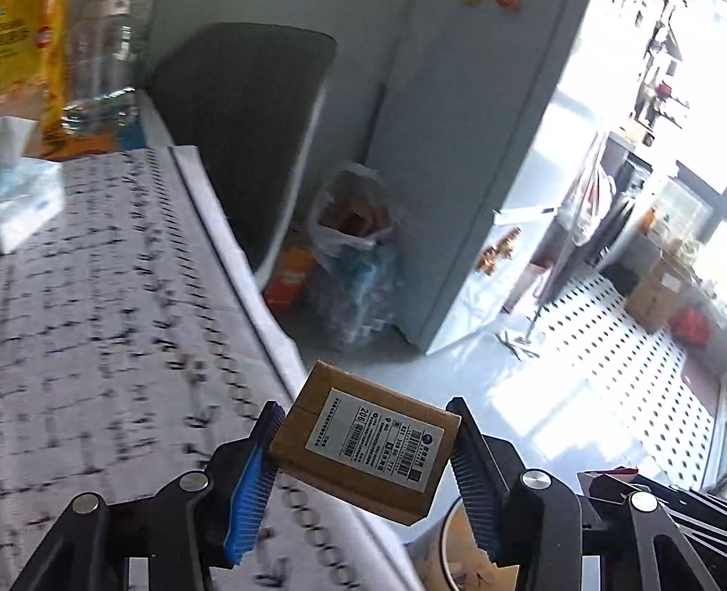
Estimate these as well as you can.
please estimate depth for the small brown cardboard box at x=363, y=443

9.8 cm.

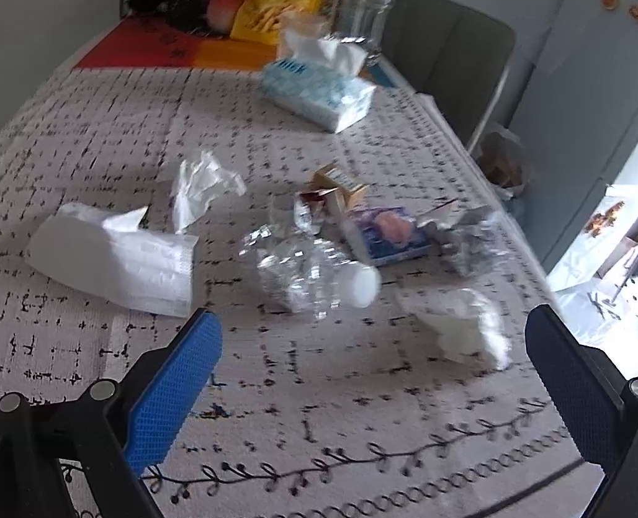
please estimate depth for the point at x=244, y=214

36.1 cm.

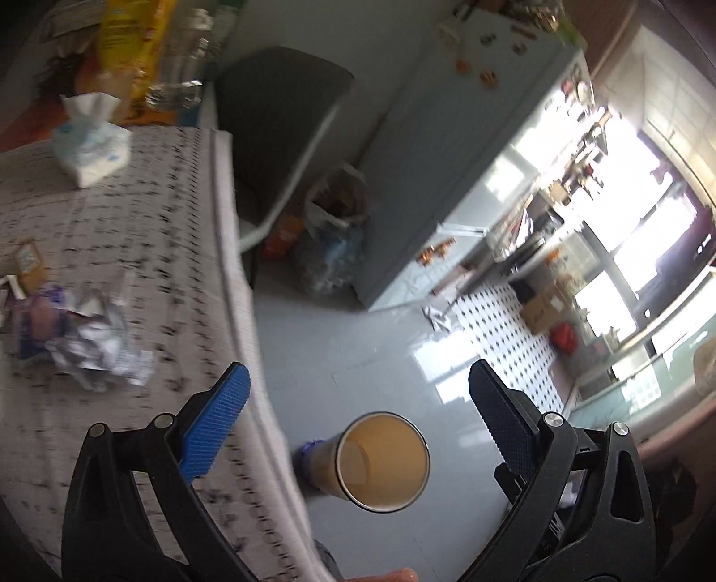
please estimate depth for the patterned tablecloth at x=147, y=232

22.6 cm.

